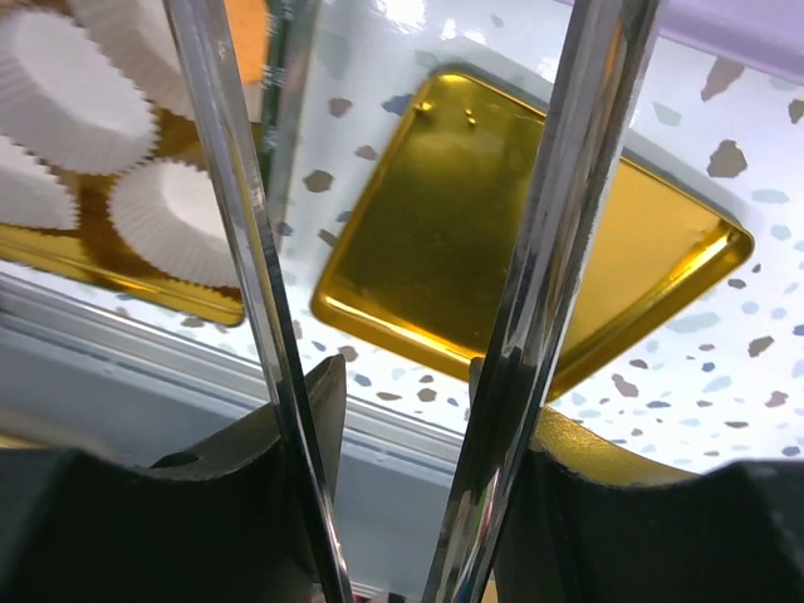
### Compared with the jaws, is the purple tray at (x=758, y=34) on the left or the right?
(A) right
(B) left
(A)

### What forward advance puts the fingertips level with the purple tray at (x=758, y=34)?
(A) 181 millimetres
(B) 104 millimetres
(B)

